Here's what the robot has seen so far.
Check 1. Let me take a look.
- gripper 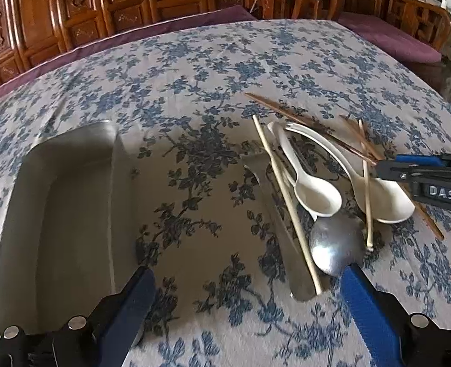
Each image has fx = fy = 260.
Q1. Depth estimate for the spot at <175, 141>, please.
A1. around 295 mm

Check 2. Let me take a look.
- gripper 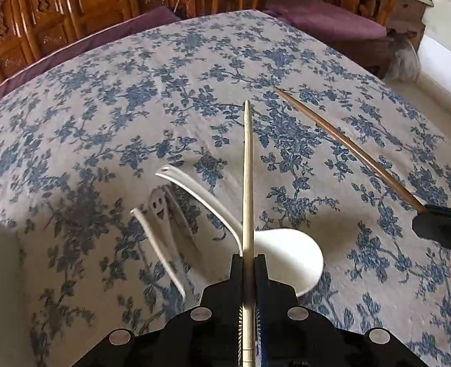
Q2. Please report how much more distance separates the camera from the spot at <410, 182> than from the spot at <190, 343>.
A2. around 164 mm

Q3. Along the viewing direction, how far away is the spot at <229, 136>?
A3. around 276 mm

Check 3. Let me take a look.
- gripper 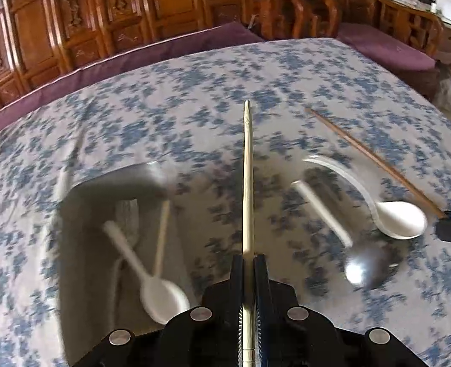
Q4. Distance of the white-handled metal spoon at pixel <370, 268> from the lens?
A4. around 204 mm

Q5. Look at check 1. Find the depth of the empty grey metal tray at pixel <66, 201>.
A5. around 247 mm

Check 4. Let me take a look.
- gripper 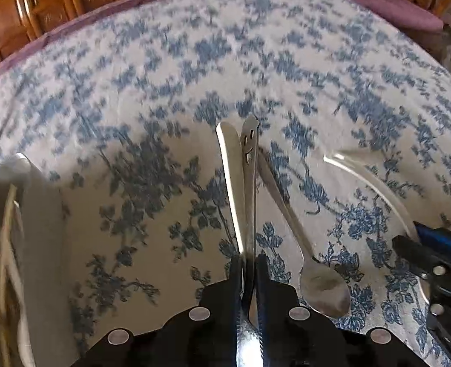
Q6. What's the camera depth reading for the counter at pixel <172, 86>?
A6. around 271 mm

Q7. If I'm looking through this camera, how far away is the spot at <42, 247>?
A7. around 150 mm

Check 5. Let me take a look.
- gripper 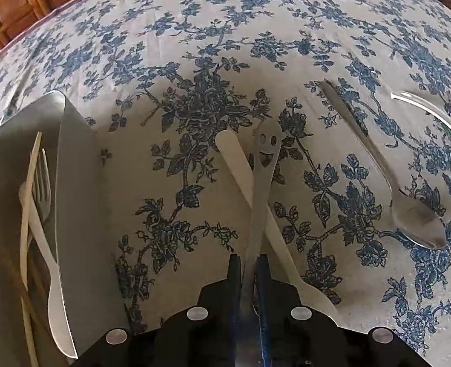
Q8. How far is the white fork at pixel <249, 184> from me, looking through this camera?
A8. around 155 mm

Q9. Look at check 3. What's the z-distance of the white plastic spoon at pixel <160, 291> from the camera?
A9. around 217 mm

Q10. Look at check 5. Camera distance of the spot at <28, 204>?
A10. around 151 mm

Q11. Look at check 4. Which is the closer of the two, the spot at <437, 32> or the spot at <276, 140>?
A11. the spot at <276, 140>

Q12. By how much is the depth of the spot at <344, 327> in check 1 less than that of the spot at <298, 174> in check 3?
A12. 156 mm

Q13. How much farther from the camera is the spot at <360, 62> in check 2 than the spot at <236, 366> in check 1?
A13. 751 mm

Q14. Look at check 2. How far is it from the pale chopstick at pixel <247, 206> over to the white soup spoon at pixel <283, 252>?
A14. around 59 mm

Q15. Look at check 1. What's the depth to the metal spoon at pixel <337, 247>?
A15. around 178 mm

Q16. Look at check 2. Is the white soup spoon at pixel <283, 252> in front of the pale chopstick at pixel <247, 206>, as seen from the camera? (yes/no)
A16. no

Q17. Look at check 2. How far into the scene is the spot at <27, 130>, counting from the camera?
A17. around 323 mm

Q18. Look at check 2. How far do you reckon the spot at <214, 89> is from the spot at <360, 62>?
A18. around 885 mm

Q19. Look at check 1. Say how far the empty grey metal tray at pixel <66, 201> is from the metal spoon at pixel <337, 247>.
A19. around 266 mm

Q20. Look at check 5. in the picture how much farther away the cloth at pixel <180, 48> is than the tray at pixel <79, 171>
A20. around 89 mm

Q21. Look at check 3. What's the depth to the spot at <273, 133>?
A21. around 368 mm

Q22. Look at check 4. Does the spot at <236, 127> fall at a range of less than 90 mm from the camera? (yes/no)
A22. no

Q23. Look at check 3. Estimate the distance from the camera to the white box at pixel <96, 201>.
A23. around 280 mm

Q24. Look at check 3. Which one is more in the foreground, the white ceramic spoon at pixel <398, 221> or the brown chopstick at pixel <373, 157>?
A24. the white ceramic spoon

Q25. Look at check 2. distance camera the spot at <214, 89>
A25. around 334 mm

